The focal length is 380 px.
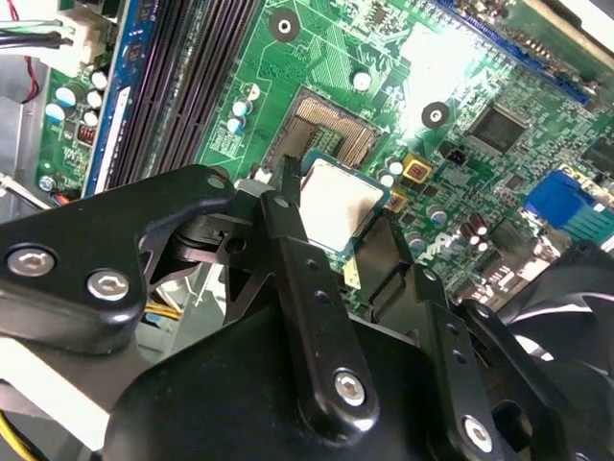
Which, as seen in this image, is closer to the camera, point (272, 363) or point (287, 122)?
point (272, 363)

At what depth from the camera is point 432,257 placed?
21.4 centimetres

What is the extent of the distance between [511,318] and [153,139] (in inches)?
7.10

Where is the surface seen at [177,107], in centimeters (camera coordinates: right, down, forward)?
(-5.6, -5.3, 16.6)

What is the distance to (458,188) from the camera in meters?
0.190

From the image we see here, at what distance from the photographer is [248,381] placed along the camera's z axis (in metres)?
0.064

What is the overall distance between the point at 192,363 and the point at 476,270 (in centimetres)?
19.5

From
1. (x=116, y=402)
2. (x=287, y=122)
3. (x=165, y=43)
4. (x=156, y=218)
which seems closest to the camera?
(x=116, y=402)

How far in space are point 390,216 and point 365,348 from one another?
7.8 centimetres

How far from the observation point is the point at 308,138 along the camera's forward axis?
0.175 metres

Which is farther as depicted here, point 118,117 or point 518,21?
point 118,117

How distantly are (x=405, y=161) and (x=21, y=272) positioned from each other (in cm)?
15.5

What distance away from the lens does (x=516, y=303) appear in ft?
0.534

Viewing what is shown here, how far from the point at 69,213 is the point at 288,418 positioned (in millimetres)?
57

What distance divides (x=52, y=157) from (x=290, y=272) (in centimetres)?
16.3

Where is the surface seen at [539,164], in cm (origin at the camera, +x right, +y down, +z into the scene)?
(11.3, -3.1, 18.2)

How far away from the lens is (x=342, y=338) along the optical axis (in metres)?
0.073

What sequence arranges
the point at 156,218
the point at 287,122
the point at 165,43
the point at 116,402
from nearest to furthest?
the point at 116,402
the point at 156,218
the point at 165,43
the point at 287,122

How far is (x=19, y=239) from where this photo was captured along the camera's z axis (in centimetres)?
6.4

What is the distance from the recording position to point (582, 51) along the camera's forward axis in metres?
0.094

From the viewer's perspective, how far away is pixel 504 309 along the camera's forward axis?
16.6cm

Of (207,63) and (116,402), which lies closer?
(116,402)

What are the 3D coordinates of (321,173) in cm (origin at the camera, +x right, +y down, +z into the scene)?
(0.6, -2.1, 14.3)
